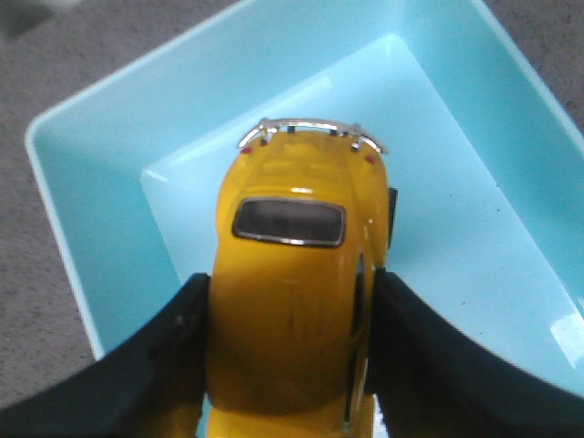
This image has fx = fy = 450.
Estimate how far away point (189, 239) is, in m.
0.314
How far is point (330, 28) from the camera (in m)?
0.277
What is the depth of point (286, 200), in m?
0.105
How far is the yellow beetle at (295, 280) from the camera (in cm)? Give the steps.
Actual size ≈ 3.8 cm
Endpoints: (213, 274), (372, 287)
Size in pixels = √((372 - 213)² + (287 - 274)²) = 160 px
Depth = focal length · actual size / size in pixels = 450 · 3.8 / 160 = 10.7 cm
